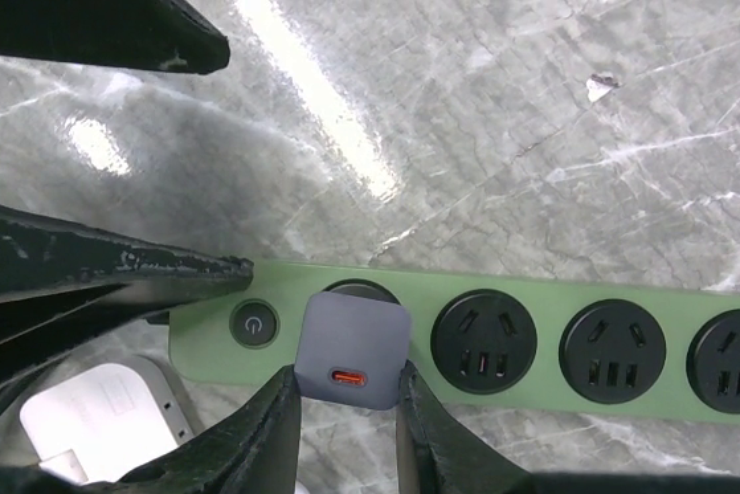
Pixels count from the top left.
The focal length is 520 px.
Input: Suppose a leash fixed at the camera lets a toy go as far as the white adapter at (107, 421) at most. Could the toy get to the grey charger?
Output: yes
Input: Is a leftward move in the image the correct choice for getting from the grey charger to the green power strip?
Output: yes
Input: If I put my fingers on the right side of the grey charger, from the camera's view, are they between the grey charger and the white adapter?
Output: no
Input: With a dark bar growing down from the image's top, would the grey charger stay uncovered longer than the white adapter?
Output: no
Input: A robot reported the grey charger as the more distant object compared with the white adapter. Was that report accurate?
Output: no
